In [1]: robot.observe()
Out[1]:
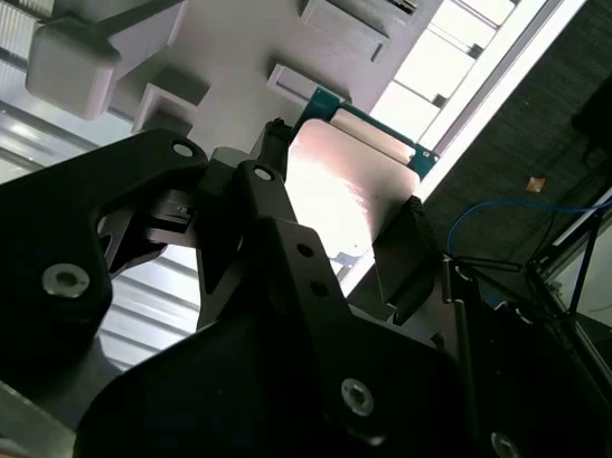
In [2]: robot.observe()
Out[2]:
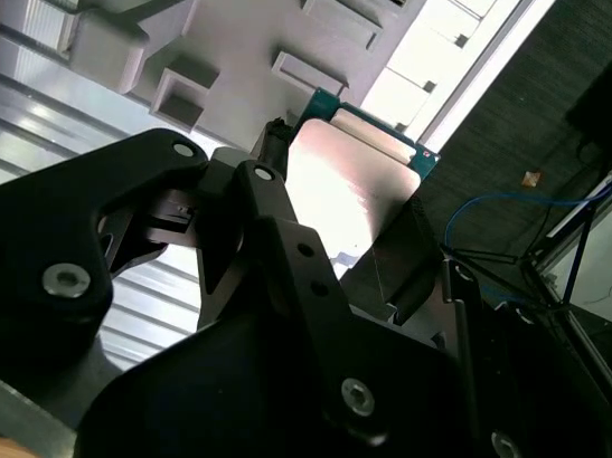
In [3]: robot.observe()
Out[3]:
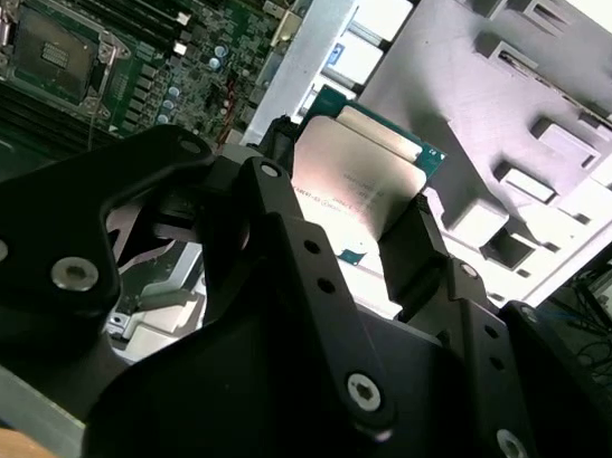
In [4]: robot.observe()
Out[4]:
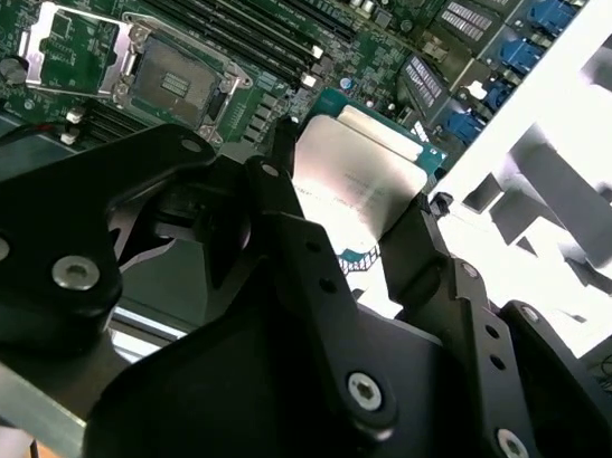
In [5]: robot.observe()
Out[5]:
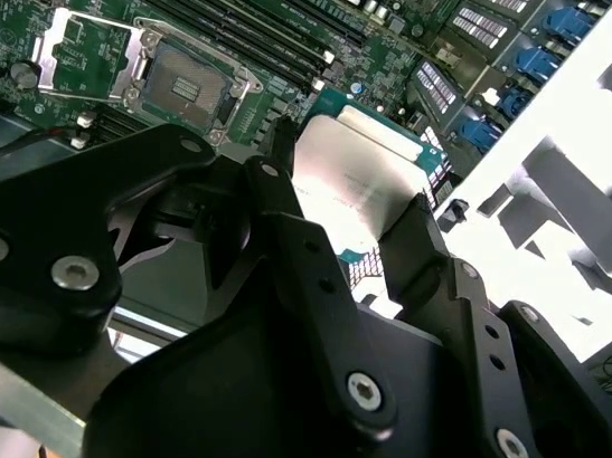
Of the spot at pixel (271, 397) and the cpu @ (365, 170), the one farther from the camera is the cpu @ (365, 170).
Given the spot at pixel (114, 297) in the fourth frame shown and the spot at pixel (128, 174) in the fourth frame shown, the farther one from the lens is the spot at pixel (128, 174) in the fourth frame shown.
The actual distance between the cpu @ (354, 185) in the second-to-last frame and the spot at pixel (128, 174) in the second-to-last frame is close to 8 cm.
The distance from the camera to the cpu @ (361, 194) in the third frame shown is 15 cm.
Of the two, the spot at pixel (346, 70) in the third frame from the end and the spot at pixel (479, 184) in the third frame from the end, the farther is the spot at pixel (346, 70) in the third frame from the end.
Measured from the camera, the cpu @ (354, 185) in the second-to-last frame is 15 cm away.
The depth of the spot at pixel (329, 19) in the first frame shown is 27 cm.
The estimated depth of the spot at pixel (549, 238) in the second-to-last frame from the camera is 42 cm.
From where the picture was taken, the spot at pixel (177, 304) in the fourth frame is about 28 cm away.
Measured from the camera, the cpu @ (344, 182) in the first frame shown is 15 cm away.
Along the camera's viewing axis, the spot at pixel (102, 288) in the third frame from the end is 7 cm out.
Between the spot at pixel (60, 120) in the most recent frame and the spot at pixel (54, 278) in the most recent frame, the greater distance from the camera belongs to the spot at pixel (60, 120) in the most recent frame.
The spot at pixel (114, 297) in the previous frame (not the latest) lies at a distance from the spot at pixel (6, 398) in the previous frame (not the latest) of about 2 cm.
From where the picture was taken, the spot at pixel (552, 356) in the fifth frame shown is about 10 cm away.
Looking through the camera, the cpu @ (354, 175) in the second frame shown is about 16 cm away.
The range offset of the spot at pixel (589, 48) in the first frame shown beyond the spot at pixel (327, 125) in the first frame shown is 92 cm.
